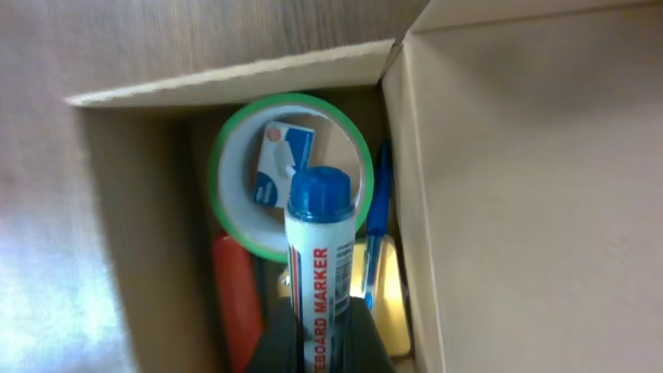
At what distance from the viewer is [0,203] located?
0.842 feet

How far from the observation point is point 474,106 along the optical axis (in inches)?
5.20

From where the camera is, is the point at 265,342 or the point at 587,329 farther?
the point at 587,329

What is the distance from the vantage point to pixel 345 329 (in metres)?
0.075

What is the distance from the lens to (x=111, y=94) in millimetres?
135

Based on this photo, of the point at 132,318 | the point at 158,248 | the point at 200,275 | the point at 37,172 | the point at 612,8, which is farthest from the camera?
the point at 37,172

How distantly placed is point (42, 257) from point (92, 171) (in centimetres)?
17.7

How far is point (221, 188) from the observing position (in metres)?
0.192

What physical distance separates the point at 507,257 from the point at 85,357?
31.1 centimetres

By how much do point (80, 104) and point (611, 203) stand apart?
8.59 inches

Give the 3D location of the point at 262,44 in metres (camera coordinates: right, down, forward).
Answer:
(-0.045, -0.092, 0.227)

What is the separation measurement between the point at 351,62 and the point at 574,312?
13.7 cm

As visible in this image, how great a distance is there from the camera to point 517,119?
0.441 ft

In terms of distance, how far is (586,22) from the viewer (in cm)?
13.1

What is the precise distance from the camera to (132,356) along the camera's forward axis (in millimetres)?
155

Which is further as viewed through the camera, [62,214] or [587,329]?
[62,214]

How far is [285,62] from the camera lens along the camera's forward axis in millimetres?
128

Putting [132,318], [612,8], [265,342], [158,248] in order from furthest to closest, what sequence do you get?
[158,248] → [132,318] → [612,8] → [265,342]

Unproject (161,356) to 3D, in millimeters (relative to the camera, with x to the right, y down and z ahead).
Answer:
(-85, 85, 173)

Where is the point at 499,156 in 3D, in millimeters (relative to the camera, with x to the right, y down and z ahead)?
(64, -11, 136)

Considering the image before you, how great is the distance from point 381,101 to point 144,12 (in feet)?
0.553

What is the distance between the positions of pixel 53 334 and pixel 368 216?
265mm

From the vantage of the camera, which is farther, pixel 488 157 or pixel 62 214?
pixel 62 214
